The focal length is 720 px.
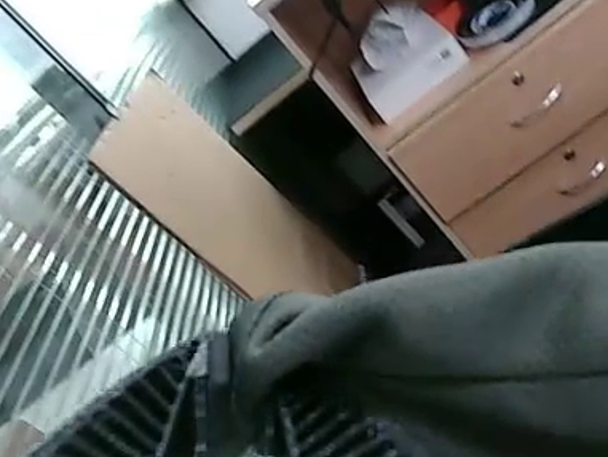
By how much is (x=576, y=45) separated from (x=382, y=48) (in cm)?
38.3

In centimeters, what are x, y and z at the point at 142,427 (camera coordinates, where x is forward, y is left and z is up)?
(10.1, 2.3, -2.8)

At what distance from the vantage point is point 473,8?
157.2 cm

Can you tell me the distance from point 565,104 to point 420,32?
0.325m

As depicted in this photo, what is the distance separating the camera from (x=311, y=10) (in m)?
1.616

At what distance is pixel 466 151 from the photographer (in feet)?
5.024

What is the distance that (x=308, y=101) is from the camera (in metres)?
1.852

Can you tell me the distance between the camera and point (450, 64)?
1.521 meters

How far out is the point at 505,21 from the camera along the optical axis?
1455 millimetres

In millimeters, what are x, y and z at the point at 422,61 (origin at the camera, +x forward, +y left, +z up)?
(1540, -246, 349)

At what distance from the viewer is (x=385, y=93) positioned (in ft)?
5.152

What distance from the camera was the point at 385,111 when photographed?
1572mm

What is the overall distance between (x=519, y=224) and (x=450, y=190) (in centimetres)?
17.3

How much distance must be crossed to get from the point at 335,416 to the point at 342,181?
186.0 centimetres

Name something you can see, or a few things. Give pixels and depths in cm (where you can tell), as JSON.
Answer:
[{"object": "wooden cabinet", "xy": [529, 95], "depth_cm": 147.4}, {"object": "shirt", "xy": [516, 336]}, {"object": "leaning wooden panel", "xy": [195, 190]}]
